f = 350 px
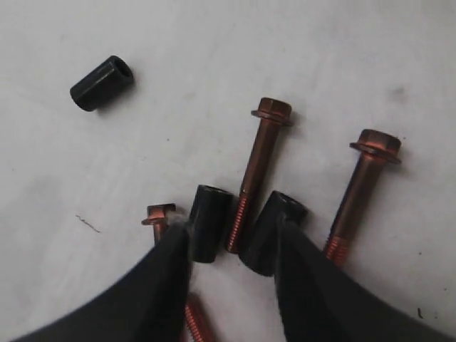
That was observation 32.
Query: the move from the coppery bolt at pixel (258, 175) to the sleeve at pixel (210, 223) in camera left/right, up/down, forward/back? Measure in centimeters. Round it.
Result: Left by 2 cm; down by 2 cm; back by 0 cm
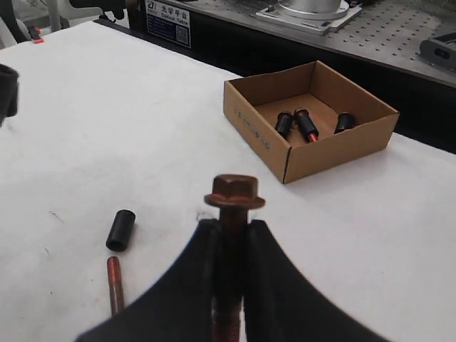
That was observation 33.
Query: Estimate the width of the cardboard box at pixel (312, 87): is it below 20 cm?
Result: Yes
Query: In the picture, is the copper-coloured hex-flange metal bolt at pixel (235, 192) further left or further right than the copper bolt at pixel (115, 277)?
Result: Right
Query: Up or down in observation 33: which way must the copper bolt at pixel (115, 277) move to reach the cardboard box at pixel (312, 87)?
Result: Up
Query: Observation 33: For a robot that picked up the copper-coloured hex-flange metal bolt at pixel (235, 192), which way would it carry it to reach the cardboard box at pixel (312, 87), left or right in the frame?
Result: Right
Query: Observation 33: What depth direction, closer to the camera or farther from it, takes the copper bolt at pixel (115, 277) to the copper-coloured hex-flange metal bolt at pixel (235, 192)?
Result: Closer
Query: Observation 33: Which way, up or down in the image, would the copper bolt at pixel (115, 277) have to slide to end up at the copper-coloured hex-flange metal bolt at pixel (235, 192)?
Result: Up
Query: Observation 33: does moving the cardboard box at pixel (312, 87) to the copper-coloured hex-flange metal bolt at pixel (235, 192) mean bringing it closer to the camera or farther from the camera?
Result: Closer
